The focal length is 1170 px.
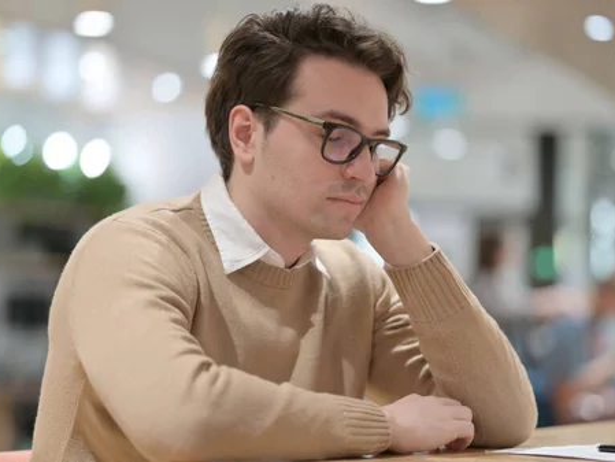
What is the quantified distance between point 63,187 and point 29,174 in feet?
0.87

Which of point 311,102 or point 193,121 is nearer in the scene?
point 311,102

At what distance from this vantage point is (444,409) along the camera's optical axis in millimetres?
1720

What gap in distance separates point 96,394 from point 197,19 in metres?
7.28

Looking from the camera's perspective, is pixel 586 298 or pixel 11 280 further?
pixel 586 298

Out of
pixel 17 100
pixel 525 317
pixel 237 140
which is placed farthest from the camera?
pixel 525 317

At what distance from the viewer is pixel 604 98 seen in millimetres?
11919

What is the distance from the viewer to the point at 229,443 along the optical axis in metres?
1.42

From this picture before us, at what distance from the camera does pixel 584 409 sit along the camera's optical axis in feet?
26.3

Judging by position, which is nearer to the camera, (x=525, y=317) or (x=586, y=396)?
(x=586, y=396)

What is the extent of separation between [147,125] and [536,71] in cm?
407

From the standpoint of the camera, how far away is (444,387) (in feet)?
6.08

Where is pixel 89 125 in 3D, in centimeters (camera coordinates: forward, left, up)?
(1085, 202, 98)

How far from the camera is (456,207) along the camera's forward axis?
14743 mm

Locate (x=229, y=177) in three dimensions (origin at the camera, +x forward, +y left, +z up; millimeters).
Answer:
(1898, 127, 87)

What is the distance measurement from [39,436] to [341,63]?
0.71 metres

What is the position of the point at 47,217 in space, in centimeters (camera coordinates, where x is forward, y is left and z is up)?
(870, 193, 10)

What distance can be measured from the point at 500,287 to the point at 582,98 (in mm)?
3718

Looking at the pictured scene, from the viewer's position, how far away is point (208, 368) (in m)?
1.46

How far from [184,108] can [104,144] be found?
1446 millimetres

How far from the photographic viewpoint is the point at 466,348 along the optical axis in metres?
1.82

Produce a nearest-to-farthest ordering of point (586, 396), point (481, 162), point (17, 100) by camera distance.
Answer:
point (586, 396)
point (17, 100)
point (481, 162)

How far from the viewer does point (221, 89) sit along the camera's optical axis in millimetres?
1888
